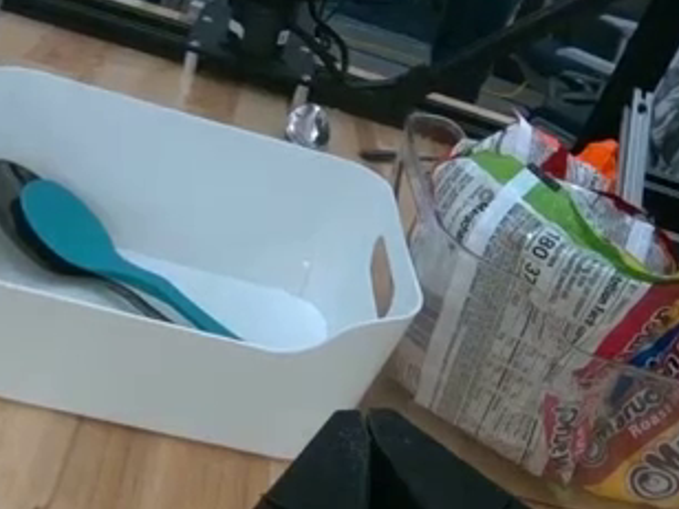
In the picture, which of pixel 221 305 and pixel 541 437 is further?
pixel 221 305

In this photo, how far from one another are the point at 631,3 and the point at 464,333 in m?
0.63

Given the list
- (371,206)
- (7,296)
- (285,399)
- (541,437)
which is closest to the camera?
(7,296)

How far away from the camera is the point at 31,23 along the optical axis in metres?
0.68

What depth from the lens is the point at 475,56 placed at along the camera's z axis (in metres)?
0.74

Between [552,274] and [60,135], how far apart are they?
0.803ft

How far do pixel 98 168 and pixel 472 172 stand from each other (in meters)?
0.20

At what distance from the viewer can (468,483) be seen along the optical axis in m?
0.08

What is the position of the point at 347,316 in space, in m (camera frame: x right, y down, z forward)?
(0.004, 0.032, 0.358)

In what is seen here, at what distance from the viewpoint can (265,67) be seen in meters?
0.71

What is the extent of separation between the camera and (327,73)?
0.73 meters

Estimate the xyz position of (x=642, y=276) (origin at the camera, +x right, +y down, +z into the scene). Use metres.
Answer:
(0.105, 0.008, 0.251)

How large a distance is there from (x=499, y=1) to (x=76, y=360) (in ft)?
7.10

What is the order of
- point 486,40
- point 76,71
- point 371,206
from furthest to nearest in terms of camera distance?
1. point 486,40
2. point 76,71
3. point 371,206

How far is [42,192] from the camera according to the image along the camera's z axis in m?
0.35

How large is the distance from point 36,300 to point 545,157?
245 mm

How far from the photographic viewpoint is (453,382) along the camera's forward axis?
0.31 meters

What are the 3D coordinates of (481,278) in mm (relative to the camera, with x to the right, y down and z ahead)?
(53, 10, 268)

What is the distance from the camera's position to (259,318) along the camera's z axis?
375mm

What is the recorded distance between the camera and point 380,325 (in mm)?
261

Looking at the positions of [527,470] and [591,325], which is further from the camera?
[527,470]

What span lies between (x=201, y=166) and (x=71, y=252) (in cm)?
7.8
